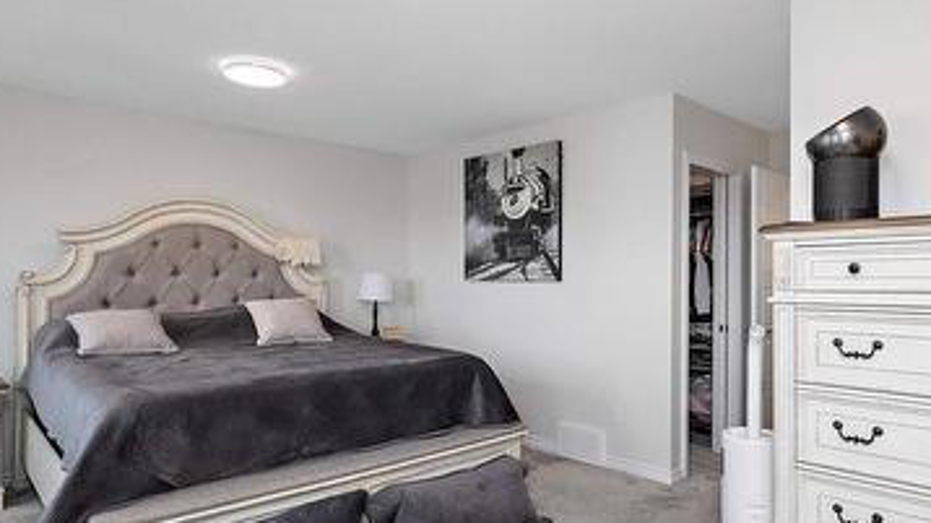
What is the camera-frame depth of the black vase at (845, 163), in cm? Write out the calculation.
Edges: (860, 107), (860, 219)
Physical size across the line of sight ≈ 34.9 cm
Size in pixels = 219 − 107 = 112 px
Focal length ≈ 610 px
Depth = focal length × physical size / size in pixels = 610 × 34.9 / 112 = 190.1 cm
